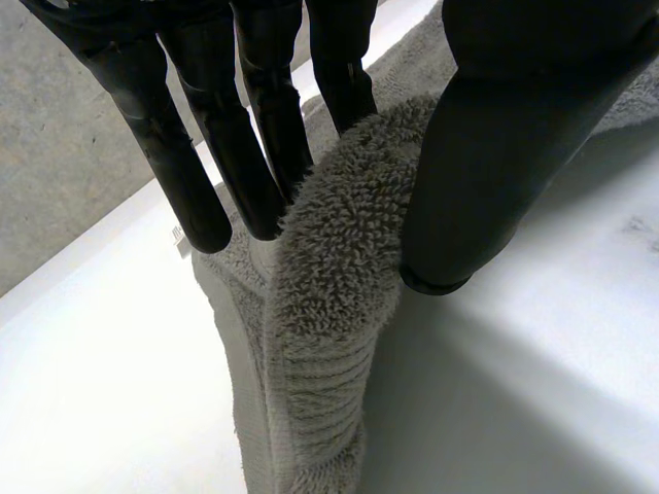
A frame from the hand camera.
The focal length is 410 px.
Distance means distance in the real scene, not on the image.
Query: Straight-line distance, pixel x=181, y=114 to pixel x=100, y=408?
Result: 47.9 centimetres
Query: Distance of pixel x=3, y=107 from the lens?
Result: 55.8 centimetres
Query: So how far away from us is pixel x=181, y=114 in this picture?
Result: 67.1 centimetres
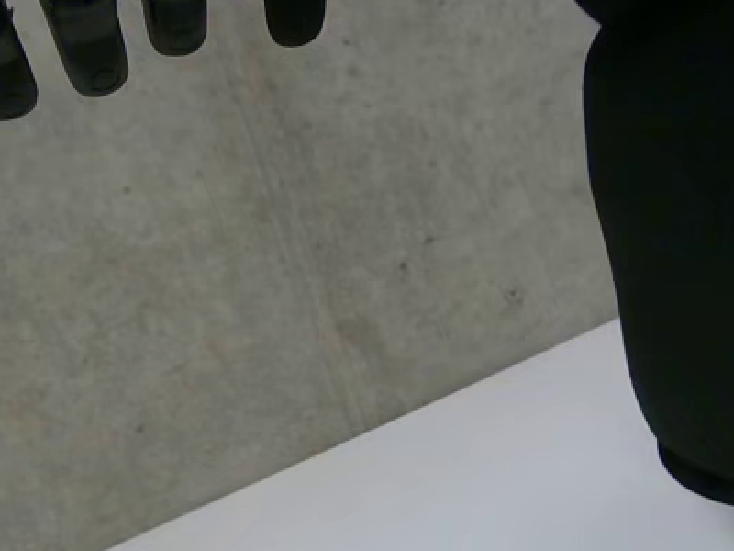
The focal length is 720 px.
Query: Straight-line distance, pixel x=406, y=76 to pixel x=558, y=248?
Result: 25.7 centimetres
Query: Distance of pixel x=406, y=76 from the lens?
Result: 73.1 centimetres
Query: So how far away from us is pixel x=558, y=248 in this picture?
Result: 81.7 centimetres
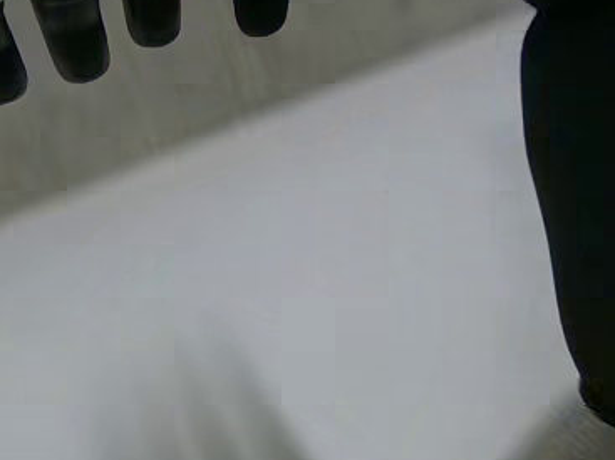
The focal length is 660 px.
Query: Straight-line distance, pixel x=268, y=208 to pixel x=118, y=156?
Result: 20.7 centimetres
Query: Distance of pixel x=133, y=71 from the lens?
Result: 69.7 centimetres
Query: So how far away from us is pixel x=268, y=208 in this picture?
Result: 62.4 centimetres
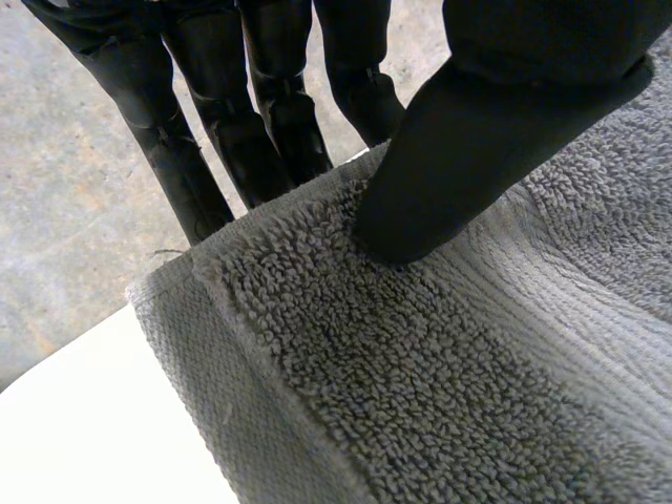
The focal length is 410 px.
Query: Straight-line distance, pixel x=45, y=420 to pixel x=427, y=25?
Result: 77.0 centimetres
Query: Distance of pixel x=43, y=439 from the lens?
Result: 39.6 centimetres
Query: So how far away from us is pixel x=75, y=258 in this picture?
Result: 55.4 centimetres
